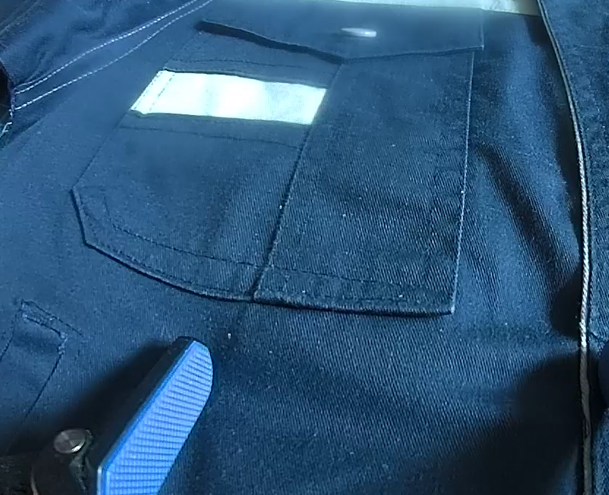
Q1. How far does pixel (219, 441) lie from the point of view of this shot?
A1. around 9.9 cm

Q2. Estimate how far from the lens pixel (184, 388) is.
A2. around 9.7 cm

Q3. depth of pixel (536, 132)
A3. around 13.1 cm

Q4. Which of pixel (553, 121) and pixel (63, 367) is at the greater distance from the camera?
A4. pixel (553, 121)

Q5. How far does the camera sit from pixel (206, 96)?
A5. around 16.4 cm

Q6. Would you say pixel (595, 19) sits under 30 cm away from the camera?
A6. yes

